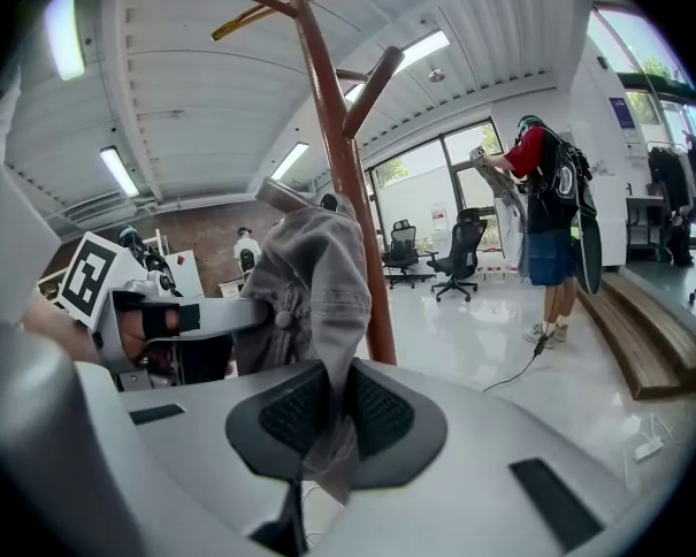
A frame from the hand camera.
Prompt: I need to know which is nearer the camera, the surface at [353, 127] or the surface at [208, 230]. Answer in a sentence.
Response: The surface at [353, 127] is closer to the camera.

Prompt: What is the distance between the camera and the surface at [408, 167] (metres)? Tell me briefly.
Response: About 3.04 metres.

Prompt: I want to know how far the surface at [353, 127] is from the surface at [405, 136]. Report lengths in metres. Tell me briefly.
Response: Best guess: 3.57 metres.

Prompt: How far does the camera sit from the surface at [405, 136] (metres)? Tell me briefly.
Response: Roughly 2.54 metres.

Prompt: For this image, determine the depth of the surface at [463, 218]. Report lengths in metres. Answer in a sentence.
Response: It's about 1.66 metres away.

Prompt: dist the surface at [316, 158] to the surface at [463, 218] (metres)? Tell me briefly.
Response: ~3.14 metres

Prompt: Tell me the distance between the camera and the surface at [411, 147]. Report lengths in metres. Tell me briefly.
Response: Estimated at 2.83 metres.

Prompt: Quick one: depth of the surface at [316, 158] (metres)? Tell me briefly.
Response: Around 3.24 metres.

